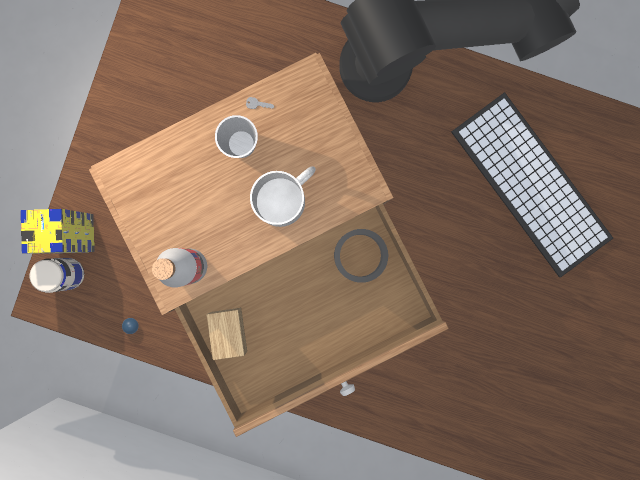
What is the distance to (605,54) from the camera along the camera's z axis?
2.17 m

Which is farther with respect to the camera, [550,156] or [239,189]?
[550,156]

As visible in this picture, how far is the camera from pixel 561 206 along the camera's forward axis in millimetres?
1546

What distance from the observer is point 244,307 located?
56.61 inches

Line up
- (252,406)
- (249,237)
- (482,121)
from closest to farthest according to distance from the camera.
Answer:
(249,237) < (252,406) < (482,121)

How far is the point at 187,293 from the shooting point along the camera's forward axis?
1.34m

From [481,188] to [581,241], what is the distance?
21.9 centimetres

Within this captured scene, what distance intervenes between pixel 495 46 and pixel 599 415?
1076 millimetres

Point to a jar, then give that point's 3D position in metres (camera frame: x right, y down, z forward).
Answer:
(56, 274), at (-0.475, 0.062, 1.420)

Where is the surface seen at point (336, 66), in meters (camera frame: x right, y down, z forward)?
(0.033, -0.344, 1.564)

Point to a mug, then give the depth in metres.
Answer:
[279,197], 1.335 metres

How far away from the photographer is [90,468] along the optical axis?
1.72 meters

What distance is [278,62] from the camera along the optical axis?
156.4 centimetres

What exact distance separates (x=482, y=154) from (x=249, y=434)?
3.475 feet

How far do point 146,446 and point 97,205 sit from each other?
2.415ft

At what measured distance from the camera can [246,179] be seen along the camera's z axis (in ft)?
4.39

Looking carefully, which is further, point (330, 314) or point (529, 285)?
point (529, 285)

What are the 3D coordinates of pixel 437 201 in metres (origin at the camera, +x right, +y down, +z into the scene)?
(0.233, -0.076, 1.560)

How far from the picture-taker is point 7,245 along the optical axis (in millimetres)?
2162
